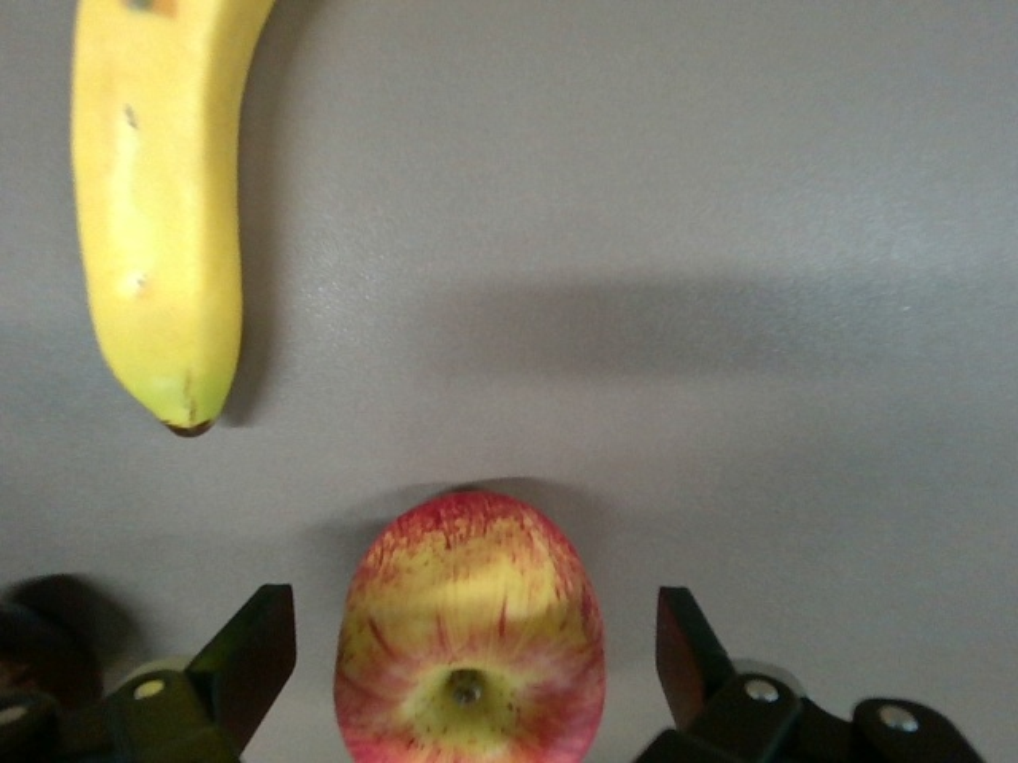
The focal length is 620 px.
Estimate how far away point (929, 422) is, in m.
0.20
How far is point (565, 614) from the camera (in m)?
0.14
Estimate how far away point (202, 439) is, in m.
0.19
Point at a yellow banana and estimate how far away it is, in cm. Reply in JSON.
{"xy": [161, 64], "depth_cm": 14.4}
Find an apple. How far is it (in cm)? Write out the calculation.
Location: (471, 655)
Edge pixels: (342, 626), (602, 626)
Size in the image = 602 − 342 = 260 px
Actual size ≈ 6.1 cm
Depth = focal length × actual size ÷ size in the image = 620 × 6.1 ÷ 260 = 14.5 cm
